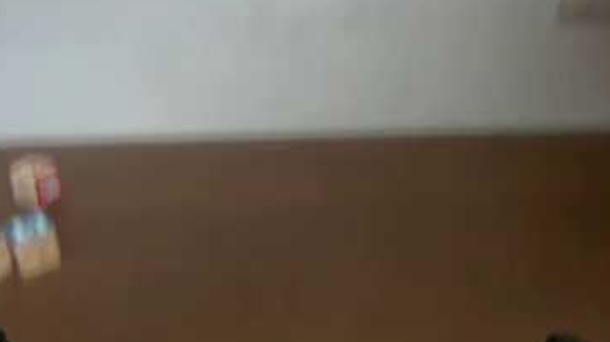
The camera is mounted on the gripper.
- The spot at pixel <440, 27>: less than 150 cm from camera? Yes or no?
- Yes
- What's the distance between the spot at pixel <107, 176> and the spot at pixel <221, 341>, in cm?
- It's about 27.4 cm.
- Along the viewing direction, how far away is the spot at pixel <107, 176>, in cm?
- 56.0 cm, roughly.
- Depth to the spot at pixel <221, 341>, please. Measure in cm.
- Approximately 35.8 cm.
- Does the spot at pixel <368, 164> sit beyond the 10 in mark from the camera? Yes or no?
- Yes
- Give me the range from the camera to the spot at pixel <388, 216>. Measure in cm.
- The camera is 50.1 cm from the spot at pixel <388, 216>.
